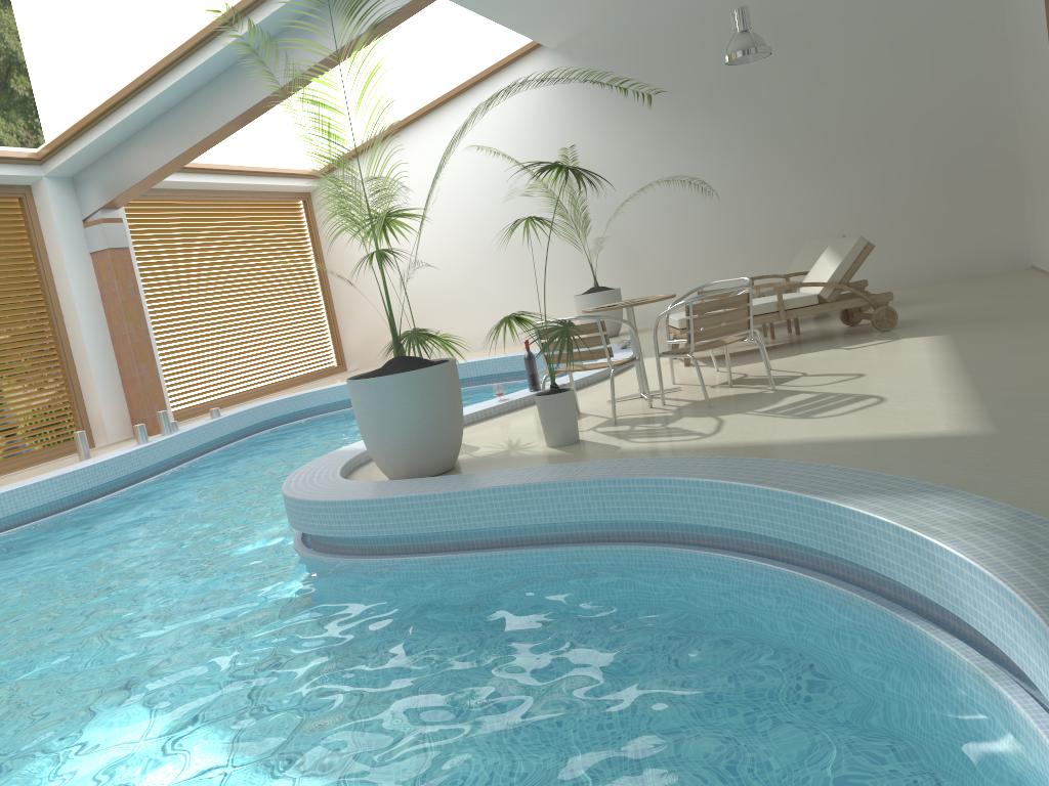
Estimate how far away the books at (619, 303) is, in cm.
668.6
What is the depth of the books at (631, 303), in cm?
664.6
